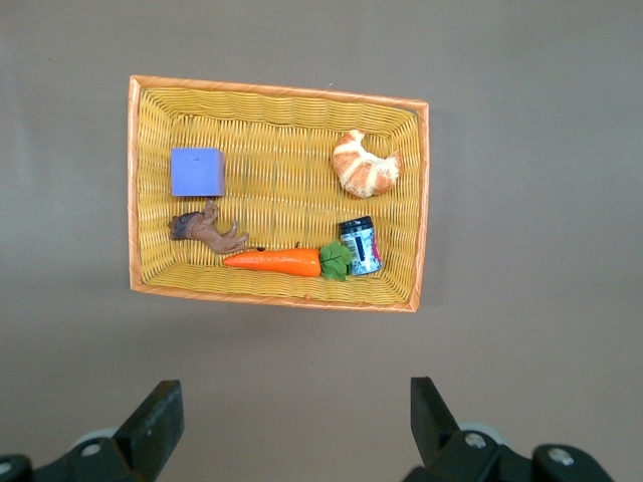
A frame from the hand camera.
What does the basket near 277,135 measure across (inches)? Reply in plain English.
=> The estimated width of the basket near 277,135 is 15.5 in.
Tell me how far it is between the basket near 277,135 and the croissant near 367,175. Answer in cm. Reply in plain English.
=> The distance separating the basket near 277,135 and the croissant near 367,175 is roughly 14.8 cm.
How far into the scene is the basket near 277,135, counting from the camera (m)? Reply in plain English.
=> The z-distance from the camera to the basket near 277,135 is 0.569 m.
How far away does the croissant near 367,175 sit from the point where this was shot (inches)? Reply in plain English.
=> The croissant near 367,175 sits 20.8 in from the camera.
